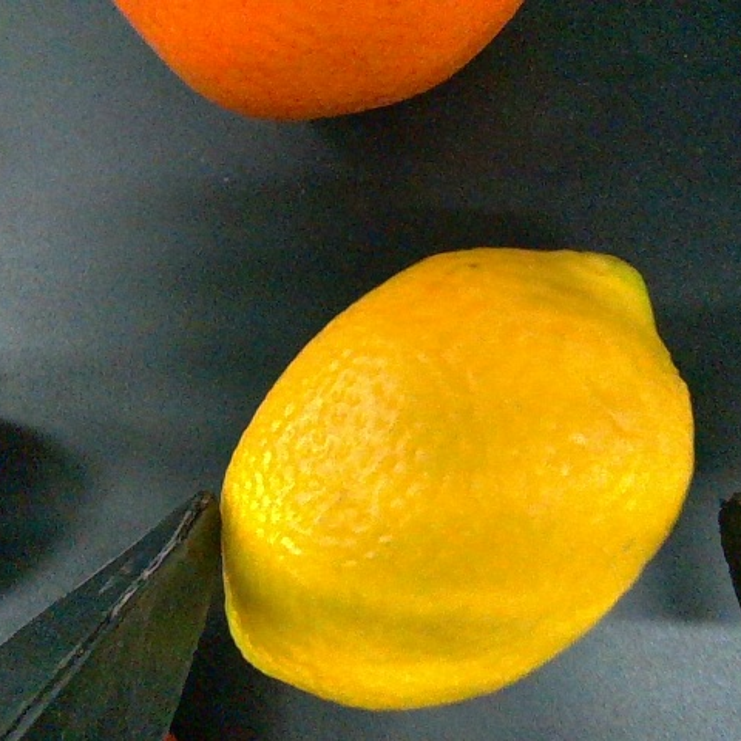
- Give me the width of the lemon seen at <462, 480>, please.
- 70 mm.
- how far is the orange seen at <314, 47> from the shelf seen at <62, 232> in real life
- 100 mm.
